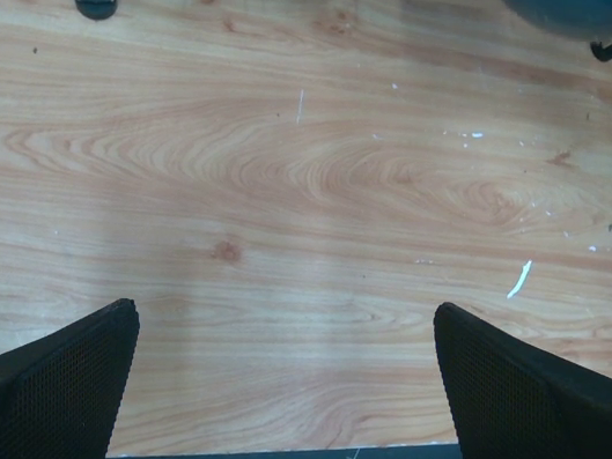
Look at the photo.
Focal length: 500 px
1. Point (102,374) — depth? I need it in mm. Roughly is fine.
120
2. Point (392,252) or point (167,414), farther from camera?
point (392,252)
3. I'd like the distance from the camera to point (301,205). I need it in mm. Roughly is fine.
311
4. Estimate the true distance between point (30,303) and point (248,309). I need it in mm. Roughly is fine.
117
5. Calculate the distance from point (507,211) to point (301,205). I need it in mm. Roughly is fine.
154
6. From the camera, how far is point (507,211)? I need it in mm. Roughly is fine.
360
